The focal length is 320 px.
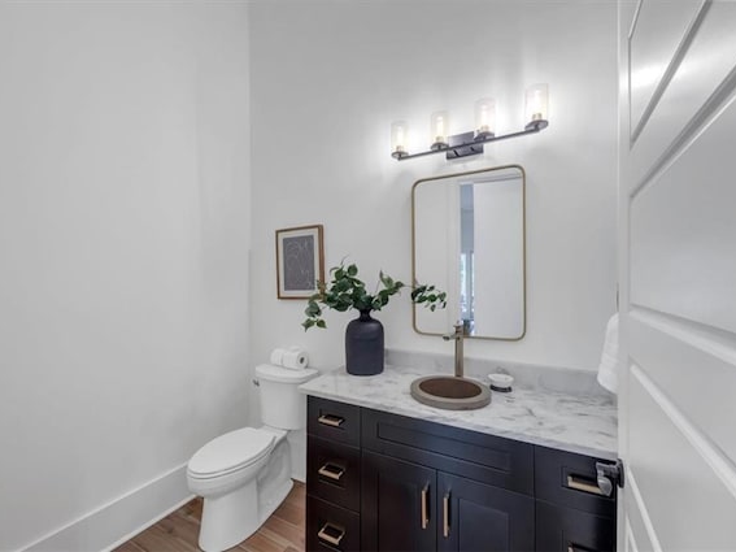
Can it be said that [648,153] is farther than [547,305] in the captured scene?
No

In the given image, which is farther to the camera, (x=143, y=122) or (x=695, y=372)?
(x=143, y=122)

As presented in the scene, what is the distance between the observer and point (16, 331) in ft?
4.57

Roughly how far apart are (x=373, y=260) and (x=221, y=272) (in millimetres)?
1084

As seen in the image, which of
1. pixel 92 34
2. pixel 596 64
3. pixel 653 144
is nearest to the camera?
pixel 653 144

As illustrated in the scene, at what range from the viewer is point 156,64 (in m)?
1.86

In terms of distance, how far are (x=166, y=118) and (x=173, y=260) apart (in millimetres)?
825

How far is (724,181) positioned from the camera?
324 mm

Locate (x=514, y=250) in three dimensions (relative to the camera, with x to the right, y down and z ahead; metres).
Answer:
(0.69, -0.12, 1.45)

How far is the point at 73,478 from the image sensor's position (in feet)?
5.08

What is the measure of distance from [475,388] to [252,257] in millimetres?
1791

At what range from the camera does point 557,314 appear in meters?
1.35

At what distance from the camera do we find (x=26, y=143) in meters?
1.42

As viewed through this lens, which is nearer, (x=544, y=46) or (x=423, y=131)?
(x=544, y=46)

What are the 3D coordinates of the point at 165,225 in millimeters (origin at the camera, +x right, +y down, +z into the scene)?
(-1174, -295, 1899)

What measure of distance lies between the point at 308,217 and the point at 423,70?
1.07m

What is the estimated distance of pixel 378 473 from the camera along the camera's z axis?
1.26m

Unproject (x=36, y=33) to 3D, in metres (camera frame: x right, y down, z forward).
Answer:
(-1.44, -1.06, 1.45)

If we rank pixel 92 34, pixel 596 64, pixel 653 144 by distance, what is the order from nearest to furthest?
pixel 653 144
pixel 596 64
pixel 92 34

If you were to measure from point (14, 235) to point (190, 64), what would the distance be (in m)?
1.36

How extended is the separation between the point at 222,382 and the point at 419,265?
5.13 feet

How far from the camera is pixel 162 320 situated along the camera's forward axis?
189cm

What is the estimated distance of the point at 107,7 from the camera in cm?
165
